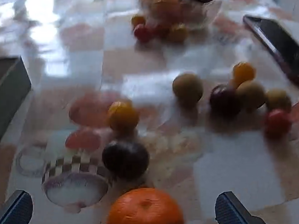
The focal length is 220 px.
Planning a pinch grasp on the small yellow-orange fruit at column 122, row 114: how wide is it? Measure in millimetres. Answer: Something like 22 mm.
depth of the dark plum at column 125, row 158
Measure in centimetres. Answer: I'd say 12.9 cm.
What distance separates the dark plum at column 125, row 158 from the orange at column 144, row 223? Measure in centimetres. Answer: approx 4.7 cm
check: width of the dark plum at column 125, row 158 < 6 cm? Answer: Yes
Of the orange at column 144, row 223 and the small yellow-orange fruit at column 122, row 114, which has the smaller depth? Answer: Pretty sure it's the orange.
